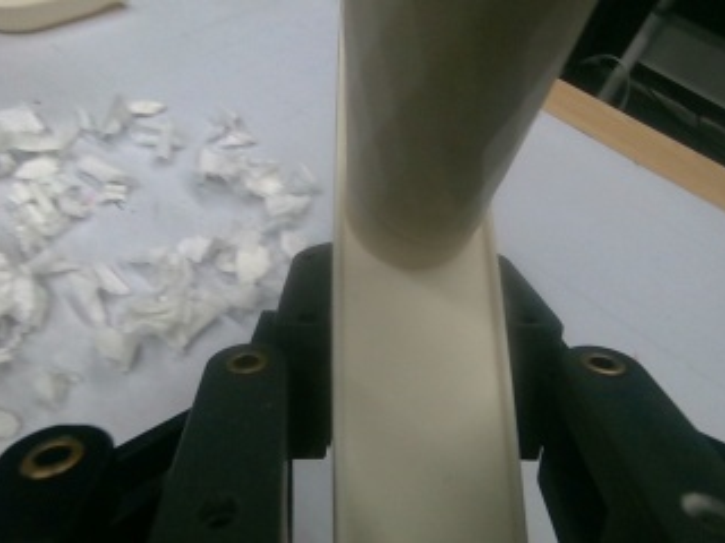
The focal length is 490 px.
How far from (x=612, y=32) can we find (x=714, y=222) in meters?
1.402

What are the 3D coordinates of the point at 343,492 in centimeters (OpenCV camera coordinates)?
(-0.3, 3.0, 6.6)

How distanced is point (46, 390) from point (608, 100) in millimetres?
1651

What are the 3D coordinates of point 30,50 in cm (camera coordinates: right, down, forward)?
(-22.4, -14.9, 32.8)

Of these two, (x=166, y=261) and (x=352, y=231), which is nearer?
(x=352, y=231)

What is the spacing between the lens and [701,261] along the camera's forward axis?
31.4 cm

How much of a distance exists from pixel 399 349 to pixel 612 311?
239mm

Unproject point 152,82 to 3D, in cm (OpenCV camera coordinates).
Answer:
(-14.2, -12.8, 32.9)

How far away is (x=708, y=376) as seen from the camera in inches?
10.28

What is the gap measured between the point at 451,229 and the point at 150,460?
5.8 cm

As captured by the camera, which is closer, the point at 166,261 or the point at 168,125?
the point at 166,261

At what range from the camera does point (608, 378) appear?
6.8 centimetres

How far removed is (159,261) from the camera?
244mm

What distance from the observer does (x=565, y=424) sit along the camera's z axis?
70 mm

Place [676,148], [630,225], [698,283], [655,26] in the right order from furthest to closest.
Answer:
1. [655,26]
2. [676,148]
3. [630,225]
4. [698,283]

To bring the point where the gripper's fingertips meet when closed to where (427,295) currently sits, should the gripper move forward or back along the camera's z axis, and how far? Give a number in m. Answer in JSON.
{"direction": "back", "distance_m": 0.028}

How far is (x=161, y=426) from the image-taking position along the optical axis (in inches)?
2.79

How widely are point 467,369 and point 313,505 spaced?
14.1 cm

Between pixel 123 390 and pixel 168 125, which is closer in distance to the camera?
pixel 123 390

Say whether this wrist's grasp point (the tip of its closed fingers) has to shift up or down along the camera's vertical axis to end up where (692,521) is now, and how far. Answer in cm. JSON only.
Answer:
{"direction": "down", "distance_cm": 1.8}

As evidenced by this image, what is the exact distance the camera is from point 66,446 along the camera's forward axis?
6.0 cm

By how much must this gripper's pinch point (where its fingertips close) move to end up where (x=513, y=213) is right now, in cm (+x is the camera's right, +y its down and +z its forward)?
(8.7, -4.3, 19.8)

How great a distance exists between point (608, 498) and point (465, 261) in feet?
0.145

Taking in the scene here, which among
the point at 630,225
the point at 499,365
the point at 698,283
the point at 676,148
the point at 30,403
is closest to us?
the point at 499,365

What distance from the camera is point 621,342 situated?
265 millimetres

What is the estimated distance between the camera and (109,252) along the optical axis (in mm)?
243

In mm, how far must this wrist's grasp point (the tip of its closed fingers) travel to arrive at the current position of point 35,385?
170
